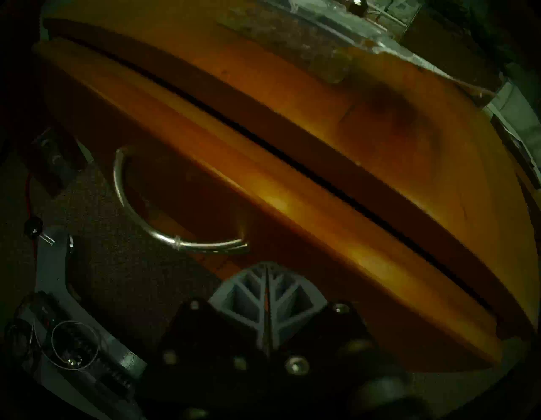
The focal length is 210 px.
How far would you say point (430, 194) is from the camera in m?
0.084

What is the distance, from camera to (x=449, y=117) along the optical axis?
0.514ft

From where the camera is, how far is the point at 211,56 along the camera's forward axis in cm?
9.4

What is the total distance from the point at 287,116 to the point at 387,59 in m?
0.196

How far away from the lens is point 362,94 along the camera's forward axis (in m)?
0.114

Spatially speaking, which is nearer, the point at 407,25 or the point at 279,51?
the point at 279,51

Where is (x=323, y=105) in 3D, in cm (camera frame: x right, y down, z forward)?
(2.7, -5.0, 9.5)

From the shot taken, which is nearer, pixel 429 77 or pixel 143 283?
pixel 429 77

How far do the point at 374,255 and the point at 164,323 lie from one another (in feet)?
2.035

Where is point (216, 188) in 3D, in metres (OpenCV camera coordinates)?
(-0.023, -0.009, 0.093)

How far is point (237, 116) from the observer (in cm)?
9.5

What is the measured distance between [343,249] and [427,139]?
0.312 ft

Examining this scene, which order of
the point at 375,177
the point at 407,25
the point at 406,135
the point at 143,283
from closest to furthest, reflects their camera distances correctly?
the point at 375,177
the point at 406,135
the point at 407,25
the point at 143,283

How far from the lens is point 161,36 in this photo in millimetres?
96

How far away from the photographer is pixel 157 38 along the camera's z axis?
0.094m

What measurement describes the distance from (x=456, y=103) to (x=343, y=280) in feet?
0.932

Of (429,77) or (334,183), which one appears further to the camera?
(429,77)

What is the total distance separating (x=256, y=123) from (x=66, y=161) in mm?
833

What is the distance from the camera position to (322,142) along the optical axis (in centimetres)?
8.2

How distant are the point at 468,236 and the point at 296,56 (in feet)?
0.431

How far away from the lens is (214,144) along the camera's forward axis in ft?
0.294

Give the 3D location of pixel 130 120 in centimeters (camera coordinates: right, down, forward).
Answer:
(-6.9, -4.4, 9.5)

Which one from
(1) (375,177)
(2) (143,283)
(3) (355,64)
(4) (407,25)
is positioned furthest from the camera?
(2) (143,283)
